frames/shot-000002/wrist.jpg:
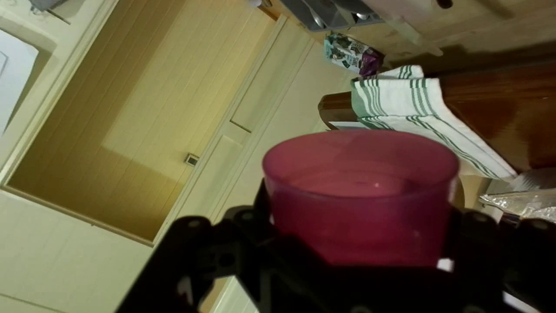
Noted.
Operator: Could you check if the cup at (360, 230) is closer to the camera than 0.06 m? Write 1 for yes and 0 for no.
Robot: 0
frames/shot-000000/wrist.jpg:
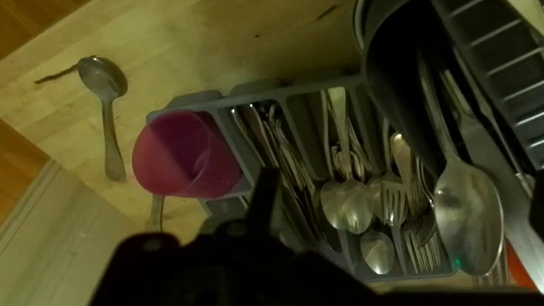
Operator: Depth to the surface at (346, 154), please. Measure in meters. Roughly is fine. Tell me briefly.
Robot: 0.5 m from the camera.
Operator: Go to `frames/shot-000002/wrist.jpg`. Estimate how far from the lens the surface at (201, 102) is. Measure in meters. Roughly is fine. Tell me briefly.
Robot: 2.7 m.
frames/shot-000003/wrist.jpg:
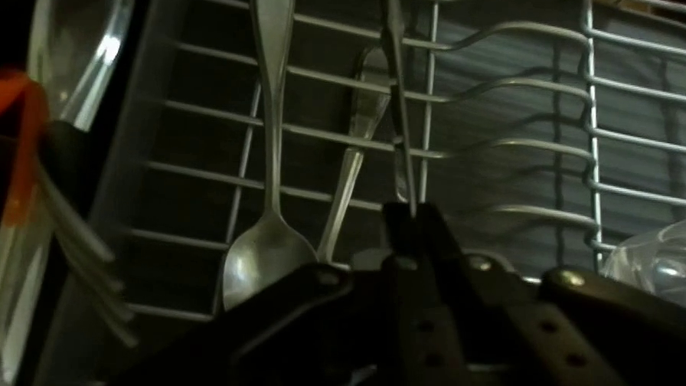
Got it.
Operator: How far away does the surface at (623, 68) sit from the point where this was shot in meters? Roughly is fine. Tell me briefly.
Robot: Approximately 0.3 m.
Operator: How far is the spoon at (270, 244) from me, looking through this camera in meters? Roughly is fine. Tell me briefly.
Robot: Estimated at 0.2 m.
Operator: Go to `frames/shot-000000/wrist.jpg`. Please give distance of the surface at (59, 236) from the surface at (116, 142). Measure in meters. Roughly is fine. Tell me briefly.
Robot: About 1.5 m apart.
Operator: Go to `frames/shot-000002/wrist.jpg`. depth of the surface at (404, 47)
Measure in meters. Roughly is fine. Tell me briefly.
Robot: About 0.7 m.
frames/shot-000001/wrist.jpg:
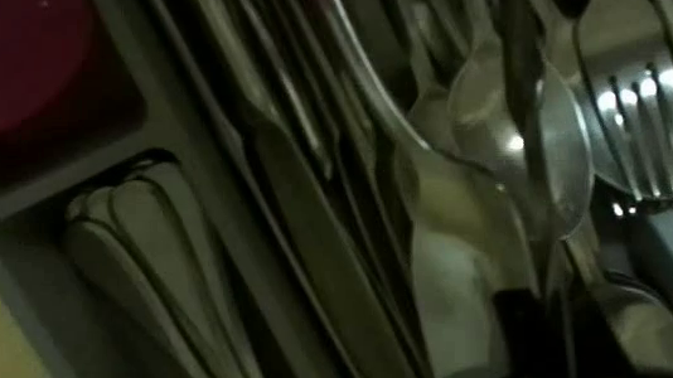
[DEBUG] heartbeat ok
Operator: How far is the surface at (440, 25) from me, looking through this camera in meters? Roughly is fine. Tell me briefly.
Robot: 0.3 m, roughly.
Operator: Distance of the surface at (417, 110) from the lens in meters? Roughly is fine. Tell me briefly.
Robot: Roughly 0.3 m.
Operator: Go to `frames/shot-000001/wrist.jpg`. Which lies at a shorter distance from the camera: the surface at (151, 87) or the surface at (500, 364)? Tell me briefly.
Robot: Going with the surface at (500, 364).
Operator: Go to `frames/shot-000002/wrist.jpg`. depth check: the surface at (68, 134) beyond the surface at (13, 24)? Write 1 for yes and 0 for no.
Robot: 1
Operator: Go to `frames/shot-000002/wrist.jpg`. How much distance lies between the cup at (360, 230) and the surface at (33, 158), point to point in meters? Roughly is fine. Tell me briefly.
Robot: Just about 3.0 m.
